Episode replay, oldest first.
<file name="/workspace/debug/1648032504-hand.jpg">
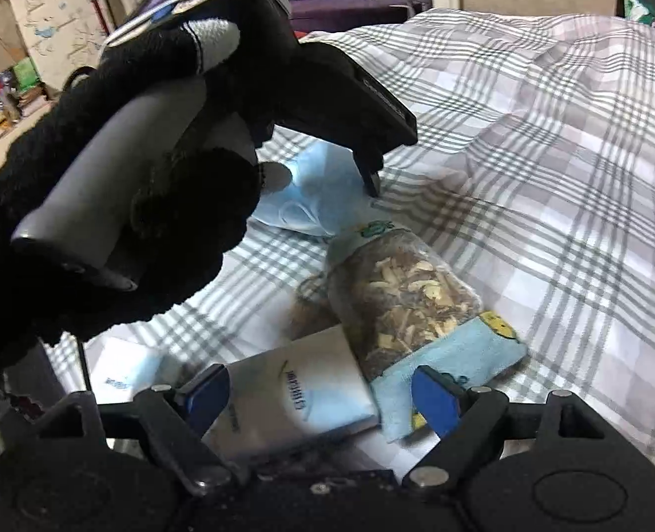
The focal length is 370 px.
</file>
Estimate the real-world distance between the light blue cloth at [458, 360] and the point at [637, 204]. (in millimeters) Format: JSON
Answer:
{"value_mm": 254}
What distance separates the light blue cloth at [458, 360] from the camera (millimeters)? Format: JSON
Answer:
{"value_mm": 150}
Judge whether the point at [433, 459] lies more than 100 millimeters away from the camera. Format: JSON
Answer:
{"value": false}
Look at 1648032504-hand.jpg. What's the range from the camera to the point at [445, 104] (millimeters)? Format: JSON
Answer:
{"value_mm": 377}
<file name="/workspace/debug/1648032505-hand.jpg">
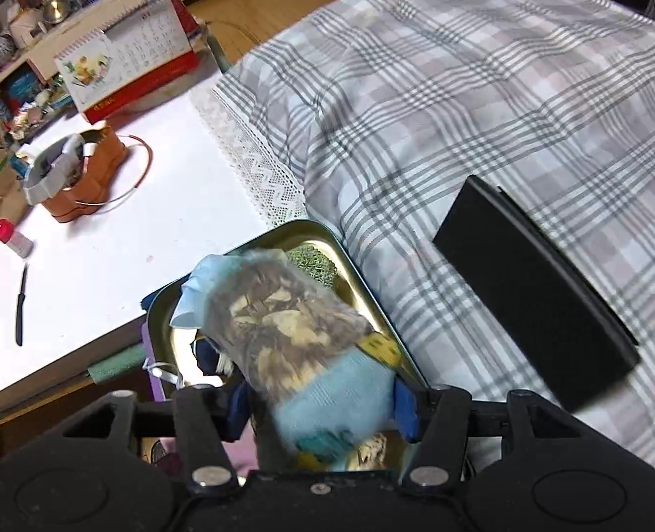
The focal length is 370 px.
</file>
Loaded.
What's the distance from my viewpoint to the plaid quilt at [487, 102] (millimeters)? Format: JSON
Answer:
{"value_mm": 317}
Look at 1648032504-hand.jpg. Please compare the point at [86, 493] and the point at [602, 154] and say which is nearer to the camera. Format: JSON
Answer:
{"value": "point at [86, 493]"}
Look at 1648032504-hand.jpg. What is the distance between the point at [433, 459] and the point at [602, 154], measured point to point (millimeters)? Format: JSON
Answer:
{"value_mm": 394}
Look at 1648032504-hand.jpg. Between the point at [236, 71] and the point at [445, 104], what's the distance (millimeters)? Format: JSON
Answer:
{"value_mm": 314}
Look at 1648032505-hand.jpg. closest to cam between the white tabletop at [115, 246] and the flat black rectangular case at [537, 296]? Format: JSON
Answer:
{"value": "flat black rectangular case"}
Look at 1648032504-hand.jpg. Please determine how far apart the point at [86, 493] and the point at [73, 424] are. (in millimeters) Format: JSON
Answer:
{"value_mm": 33}
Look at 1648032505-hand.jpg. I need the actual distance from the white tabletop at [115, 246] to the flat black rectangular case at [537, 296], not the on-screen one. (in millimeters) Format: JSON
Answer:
{"value_mm": 483}
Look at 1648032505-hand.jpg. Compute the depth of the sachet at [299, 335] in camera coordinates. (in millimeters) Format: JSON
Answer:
{"value_mm": 110}
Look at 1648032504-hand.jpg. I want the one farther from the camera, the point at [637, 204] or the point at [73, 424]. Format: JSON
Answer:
{"value": "point at [637, 204]"}
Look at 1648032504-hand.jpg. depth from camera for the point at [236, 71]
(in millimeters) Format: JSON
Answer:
{"value_mm": 133}
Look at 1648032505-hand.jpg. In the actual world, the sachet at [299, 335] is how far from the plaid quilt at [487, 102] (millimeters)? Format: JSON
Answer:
{"value_mm": 322}
